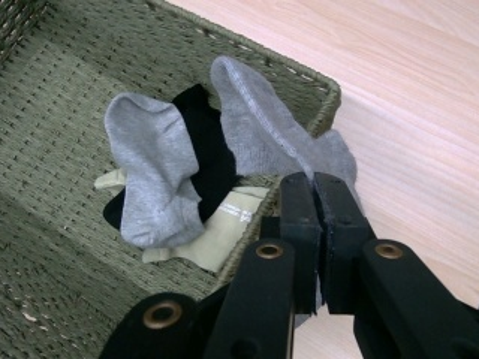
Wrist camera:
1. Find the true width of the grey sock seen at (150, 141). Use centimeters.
5.8 cm
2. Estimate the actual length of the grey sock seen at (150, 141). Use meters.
0.130 m
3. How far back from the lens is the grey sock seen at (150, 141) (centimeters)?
27.7 cm
